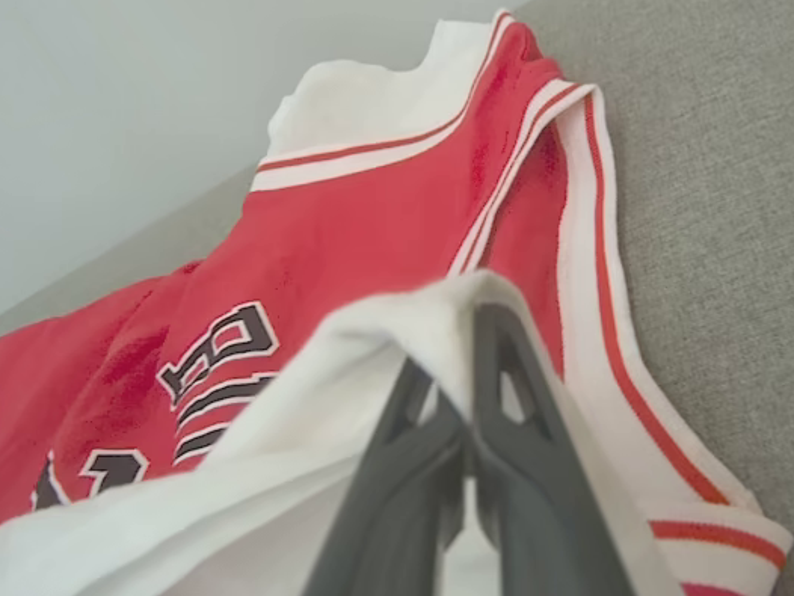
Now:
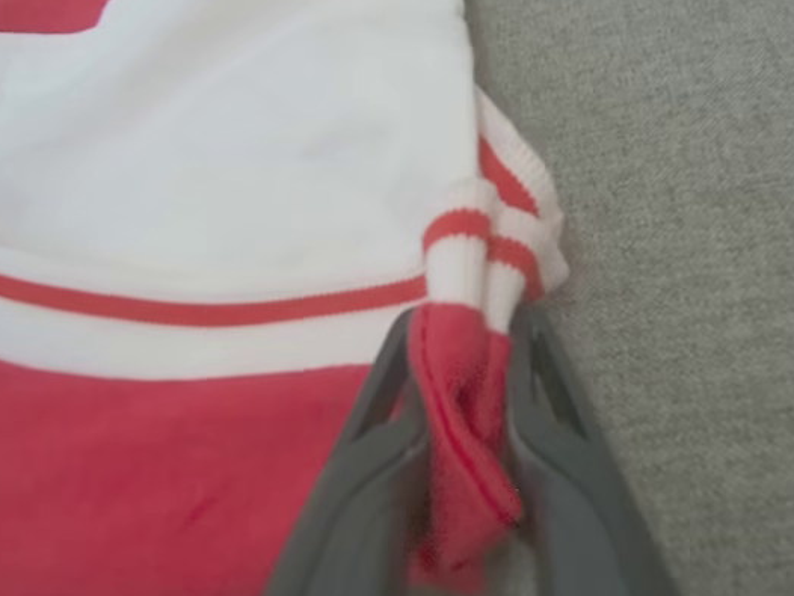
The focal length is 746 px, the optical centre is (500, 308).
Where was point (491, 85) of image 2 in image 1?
[661, 299]
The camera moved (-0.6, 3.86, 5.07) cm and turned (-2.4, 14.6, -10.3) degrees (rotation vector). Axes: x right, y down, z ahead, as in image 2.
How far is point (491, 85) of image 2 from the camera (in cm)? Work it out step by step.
In image 1: (661, 299)
Lens distortion: small
With the camera's turn undone = (661, 299) rotated by (2.4, -14.6, 10.3) degrees = (471, 280)
Parallax in y = 280 - 85 = 195 px
Pixels from centre = 280 - 308 = -28 px
Depth = (focal length × move down - pixels from centre × move ahead) / parallax = (746 × 3.86 - (-28) × 5.07) / 195 = (2879.56 - (-141.96)) / 195 = 3021.52 / 195 = 15.5 cm
